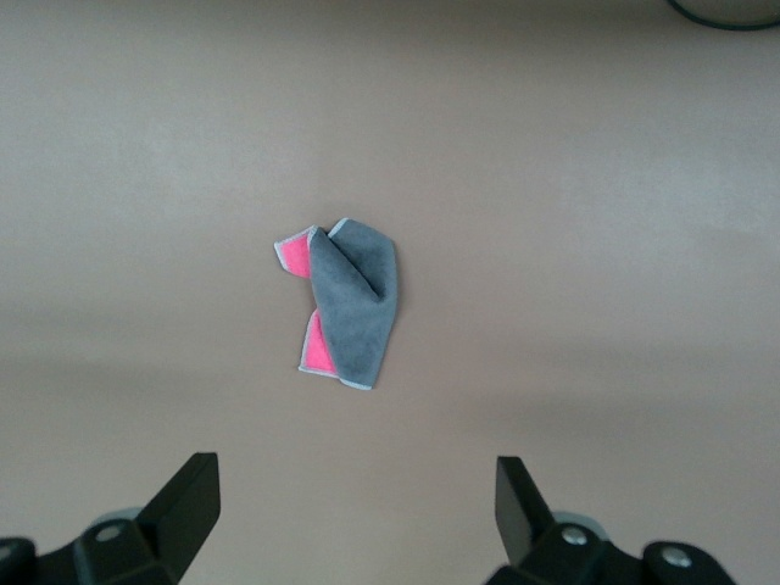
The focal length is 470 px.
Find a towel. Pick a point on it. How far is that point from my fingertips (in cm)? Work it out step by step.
Where the fingertips would meet: pixel (362, 466), depth ≈ 16.4 cm
Towel: pixel (347, 261), depth ≈ 56.5 cm
Forward = object depth − fingertip depth = 56.5 − 16.4 = 40.1 cm
Right of the fingertips ≈ -4.3 cm
Down from the fingertips ≈ -9.9 cm
Total distance = √(forward² + right² + down²) = √(40.1² + (-4.3)² + (-9.9)²) = 41.5 cm
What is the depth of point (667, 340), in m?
0.58
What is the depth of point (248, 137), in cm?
56.0
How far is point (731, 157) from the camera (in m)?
0.56
